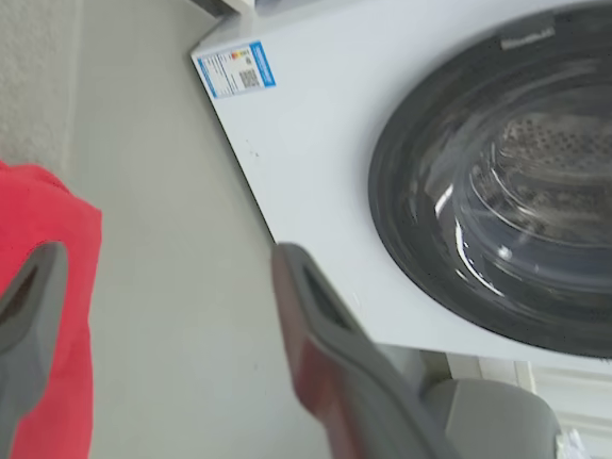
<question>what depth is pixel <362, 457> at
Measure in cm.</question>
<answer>approx. 7.3 cm</answer>
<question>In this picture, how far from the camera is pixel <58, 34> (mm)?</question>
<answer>approx. 196 mm</answer>
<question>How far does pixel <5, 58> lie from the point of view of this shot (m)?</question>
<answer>approx. 0.170 m</answer>
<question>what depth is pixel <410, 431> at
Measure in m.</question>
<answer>approx. 0.075 m</answer>
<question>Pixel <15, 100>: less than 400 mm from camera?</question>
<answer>yes</answer>
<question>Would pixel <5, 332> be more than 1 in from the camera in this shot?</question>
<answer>yes</answer>
